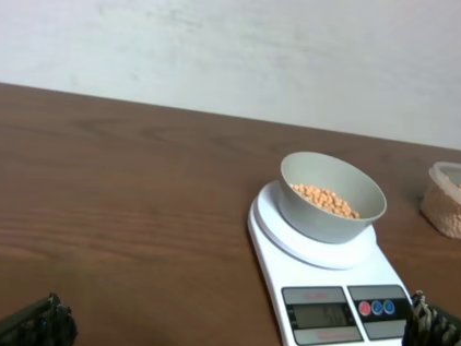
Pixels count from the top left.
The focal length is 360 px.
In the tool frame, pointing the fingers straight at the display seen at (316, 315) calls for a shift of 3 inches right and 6 inches down.
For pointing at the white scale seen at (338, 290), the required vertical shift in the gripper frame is down.
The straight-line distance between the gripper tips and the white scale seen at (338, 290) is 11 inches.
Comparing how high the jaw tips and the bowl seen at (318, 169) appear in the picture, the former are lower.
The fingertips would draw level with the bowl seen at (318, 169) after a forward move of 13 inches.
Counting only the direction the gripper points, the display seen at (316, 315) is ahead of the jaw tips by 6 inches.
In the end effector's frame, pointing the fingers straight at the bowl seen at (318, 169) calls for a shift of 4 inches right and 3 inches down.
